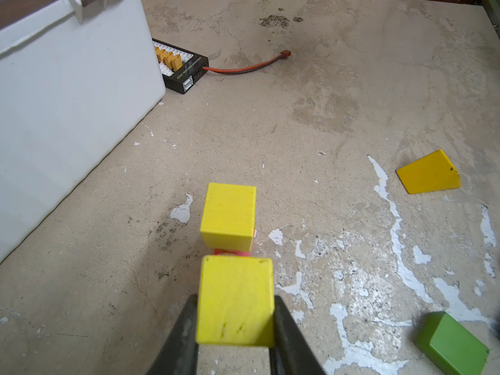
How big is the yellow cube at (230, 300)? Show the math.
Physical size ≈ 2.9 cm
Edges: (198, 299), (274, 302)
Size in the image = √((274 − 198)² + (302 − 299)²) = 76 px
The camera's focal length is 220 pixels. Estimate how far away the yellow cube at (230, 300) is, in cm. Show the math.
Depth = focal length × physical size / size in the image = 220 × 2.9 / 76 = 8.4 cm
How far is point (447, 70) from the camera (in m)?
0.321
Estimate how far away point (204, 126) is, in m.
0.279
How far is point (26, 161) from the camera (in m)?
0.179
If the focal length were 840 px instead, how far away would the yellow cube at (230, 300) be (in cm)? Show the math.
Depth = focal length × physical size / size in the image = 840 × 2.9 / 76 = 32.1 cm
